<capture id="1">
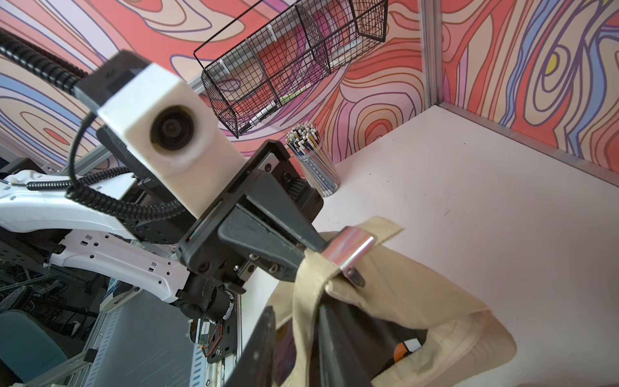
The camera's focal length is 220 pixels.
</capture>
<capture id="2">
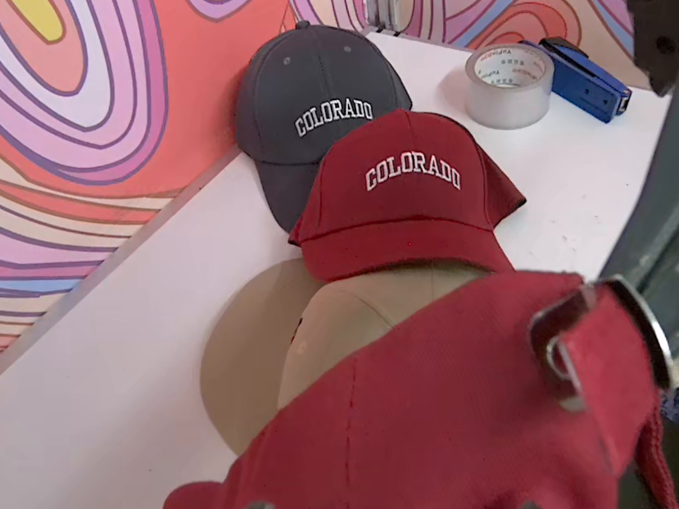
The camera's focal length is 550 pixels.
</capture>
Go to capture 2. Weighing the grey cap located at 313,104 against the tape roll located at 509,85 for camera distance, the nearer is the grey cap.
